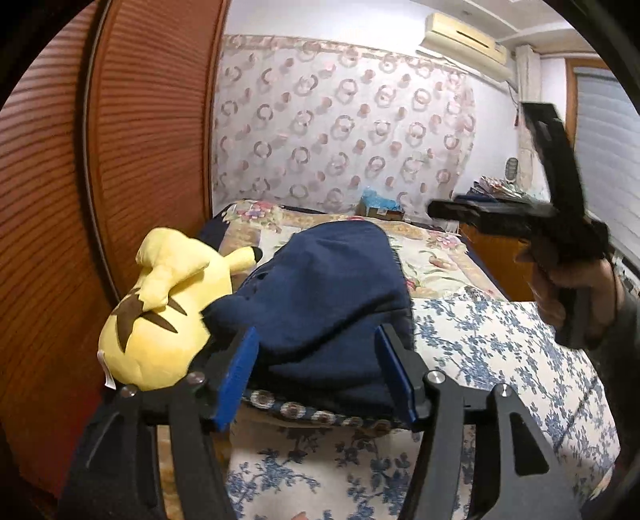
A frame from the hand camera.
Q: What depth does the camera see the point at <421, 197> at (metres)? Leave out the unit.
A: 2.00
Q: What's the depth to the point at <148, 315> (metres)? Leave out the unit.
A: 0.35
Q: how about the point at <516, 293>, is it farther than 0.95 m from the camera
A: Yes.
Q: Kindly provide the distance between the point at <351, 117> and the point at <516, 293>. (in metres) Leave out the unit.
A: 1.84
